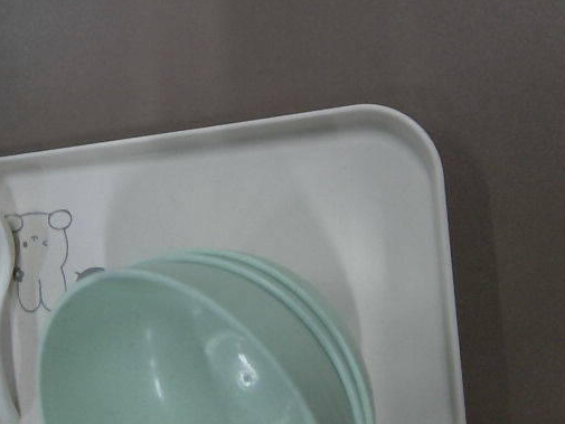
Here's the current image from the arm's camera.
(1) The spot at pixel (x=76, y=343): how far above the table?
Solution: 7.1 centimetres
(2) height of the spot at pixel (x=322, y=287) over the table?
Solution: 0.0 centimetres
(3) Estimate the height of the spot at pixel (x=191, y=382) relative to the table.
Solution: 3.7 centimetres
